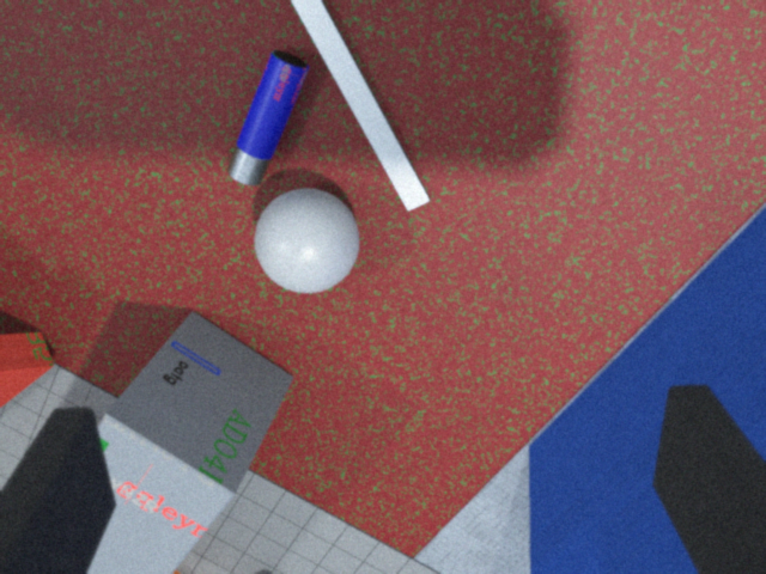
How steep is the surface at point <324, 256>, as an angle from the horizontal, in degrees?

35

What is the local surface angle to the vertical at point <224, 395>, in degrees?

0

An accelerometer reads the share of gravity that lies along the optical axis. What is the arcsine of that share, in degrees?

62

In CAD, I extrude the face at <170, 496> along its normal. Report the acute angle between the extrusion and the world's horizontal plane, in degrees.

90

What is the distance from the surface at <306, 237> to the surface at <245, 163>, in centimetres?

4.1

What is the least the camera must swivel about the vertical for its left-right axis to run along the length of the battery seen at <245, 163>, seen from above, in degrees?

64

